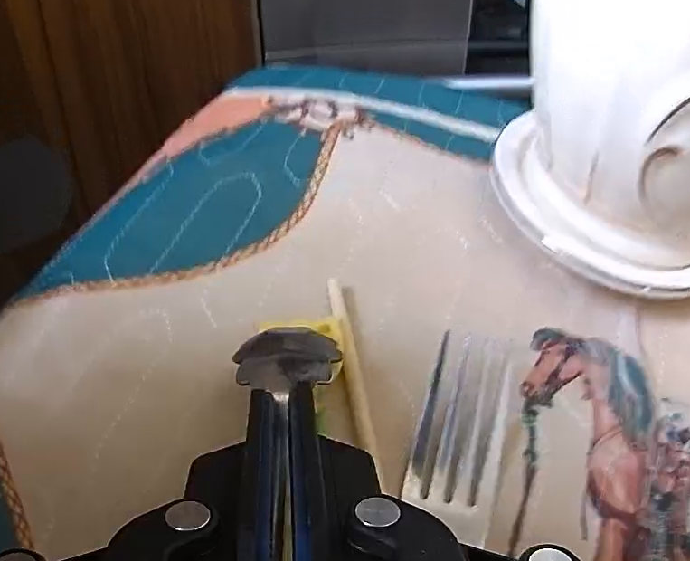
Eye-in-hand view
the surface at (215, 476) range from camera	9 cm.
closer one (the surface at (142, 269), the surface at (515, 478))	The surface at (515, 478).
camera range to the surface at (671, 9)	10 cm.
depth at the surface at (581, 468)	14 cm.
